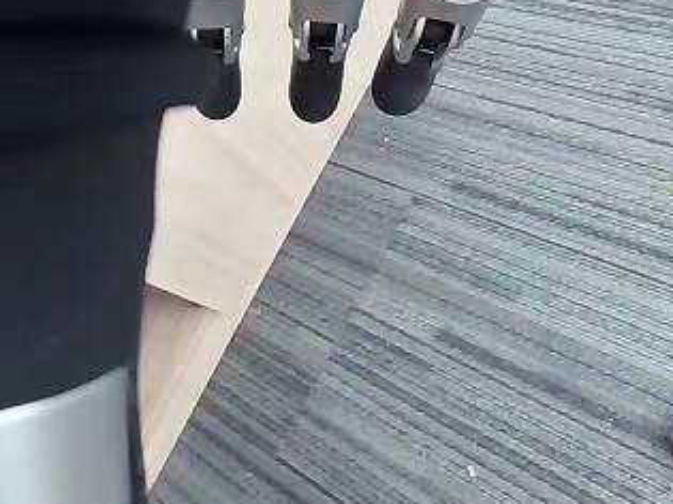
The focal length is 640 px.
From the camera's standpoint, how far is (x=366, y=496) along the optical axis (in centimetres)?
64.2

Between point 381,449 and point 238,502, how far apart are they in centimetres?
17.1

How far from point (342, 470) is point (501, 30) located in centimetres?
49.2

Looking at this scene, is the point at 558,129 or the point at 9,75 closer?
the point at 9,75

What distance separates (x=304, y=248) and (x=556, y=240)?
25.8cm

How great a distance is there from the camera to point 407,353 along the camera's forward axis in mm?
668

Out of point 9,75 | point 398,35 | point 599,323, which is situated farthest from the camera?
point 599,323

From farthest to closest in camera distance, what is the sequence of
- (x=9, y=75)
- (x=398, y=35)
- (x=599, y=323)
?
(x=599, y=323) > (x=398, y=35) > (x=9, y=75)

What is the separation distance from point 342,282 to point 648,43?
368 mm

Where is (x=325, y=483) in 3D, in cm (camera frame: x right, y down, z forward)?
(-1.2, 23.5, 66.0)

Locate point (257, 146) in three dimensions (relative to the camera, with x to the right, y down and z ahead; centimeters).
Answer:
(-8.2, -11.0, 66.2)

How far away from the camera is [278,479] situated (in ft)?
2.227

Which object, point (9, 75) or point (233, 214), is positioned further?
point (233, 214)

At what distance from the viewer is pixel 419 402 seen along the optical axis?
0.650 metres

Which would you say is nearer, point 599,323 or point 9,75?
point 9,75

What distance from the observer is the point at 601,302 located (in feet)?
2.030

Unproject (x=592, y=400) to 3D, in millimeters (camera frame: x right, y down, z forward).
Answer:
(215, 128, 599)

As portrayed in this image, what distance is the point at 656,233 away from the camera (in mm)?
618

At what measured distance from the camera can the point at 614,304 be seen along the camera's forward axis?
615mm

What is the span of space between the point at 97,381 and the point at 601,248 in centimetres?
62.6

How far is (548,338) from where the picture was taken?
2.054ft

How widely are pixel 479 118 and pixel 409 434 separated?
1.093ft

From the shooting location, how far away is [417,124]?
0.735 metres
